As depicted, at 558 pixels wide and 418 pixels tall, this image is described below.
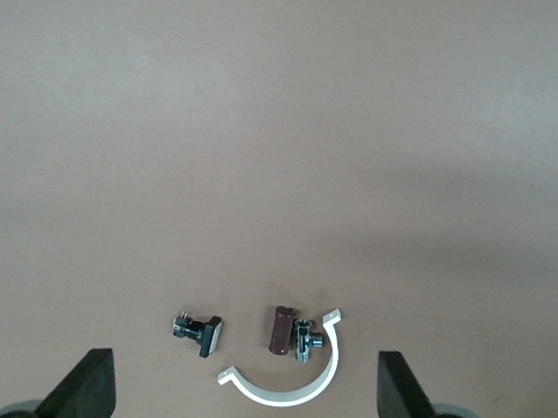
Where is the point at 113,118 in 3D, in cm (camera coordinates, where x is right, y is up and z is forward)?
(-22.0, 12.1, 59.1)

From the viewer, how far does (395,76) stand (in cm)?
57.0

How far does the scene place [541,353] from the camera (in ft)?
2.083

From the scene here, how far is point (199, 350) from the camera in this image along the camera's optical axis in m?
0.648

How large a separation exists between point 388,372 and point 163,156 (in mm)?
512

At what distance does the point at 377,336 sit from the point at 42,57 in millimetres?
592

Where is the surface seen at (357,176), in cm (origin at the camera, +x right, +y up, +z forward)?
(10.4, 4.4, 59.5)

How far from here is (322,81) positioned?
57.4cm

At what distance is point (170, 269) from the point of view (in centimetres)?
62.7

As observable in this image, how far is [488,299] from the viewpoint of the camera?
622 mm

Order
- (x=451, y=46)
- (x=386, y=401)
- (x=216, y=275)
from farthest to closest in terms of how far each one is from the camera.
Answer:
(x=216, y=275) > (x=451, y=46) > (x=386, y=401)

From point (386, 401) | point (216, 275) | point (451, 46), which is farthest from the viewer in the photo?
point (216, 275)

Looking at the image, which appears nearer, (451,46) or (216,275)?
(451,46)

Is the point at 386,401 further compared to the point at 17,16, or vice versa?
the point at 17,16

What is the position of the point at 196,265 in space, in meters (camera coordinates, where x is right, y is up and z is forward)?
(-0.115, -0.078, 0.625)

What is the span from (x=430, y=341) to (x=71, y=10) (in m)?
0.657

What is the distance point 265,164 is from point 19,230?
1.183 ft

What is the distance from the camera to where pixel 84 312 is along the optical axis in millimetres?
643

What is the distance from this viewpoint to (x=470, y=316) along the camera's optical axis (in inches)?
24.69

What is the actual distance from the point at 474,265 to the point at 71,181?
564 millimetres

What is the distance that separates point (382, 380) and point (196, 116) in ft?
1.632

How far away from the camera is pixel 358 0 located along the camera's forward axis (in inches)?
21.83

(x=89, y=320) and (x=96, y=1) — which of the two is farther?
(x=89, y=320)
